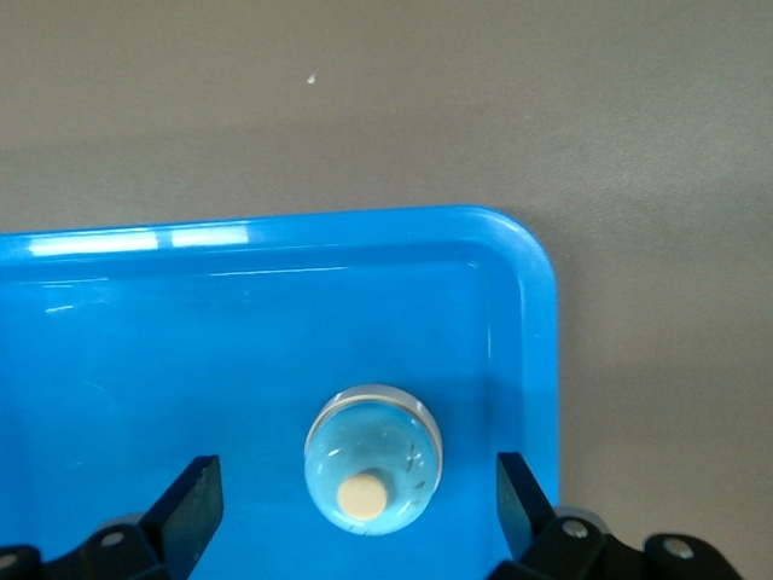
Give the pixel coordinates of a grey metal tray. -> I don't see the grey metal tray anywhere in the frame.
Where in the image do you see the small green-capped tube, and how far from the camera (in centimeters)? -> I don't see the small green-capped tube anywhere in the frame.
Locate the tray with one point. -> 532,314
